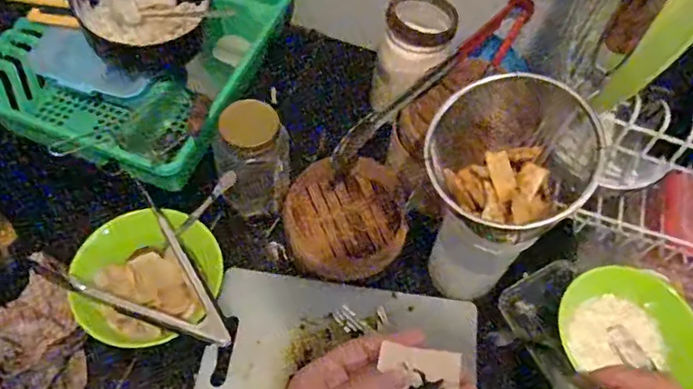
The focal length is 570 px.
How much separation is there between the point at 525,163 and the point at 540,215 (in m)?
0.051

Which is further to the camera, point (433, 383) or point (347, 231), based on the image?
point (347, 231)

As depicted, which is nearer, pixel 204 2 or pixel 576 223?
pixel 576 223

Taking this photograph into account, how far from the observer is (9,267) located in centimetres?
61.8

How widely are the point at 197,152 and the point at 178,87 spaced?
15.1cm

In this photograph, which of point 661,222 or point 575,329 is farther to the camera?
point 661,222

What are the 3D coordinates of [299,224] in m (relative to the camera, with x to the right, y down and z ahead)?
(-0.056, 0.036, 0.679)

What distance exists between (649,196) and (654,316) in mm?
160

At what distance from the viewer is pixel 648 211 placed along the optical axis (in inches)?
27.88

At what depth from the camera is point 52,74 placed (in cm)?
75.3

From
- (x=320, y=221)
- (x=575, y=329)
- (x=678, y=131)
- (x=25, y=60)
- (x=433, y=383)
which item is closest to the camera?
(x=433, y=383)

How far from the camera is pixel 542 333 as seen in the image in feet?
2.154

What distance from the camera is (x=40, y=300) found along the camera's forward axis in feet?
2.036

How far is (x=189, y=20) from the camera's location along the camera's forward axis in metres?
0.736

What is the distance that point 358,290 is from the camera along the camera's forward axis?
66.8 centimetres

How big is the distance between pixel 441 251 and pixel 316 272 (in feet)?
0.489

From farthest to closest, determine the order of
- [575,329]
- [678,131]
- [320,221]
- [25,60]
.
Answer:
[25,60] → [320,221] → [575,329] → [678,131]

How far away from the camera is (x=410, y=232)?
67.9cm

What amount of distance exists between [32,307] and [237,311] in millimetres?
218

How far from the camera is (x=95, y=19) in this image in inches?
27.56

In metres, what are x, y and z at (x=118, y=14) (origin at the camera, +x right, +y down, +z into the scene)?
(-0.288, -0.228, 0.723)

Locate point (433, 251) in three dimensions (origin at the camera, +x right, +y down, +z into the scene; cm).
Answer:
(10.2, 6.7, 67.5)

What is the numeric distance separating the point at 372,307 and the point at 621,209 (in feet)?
1.100
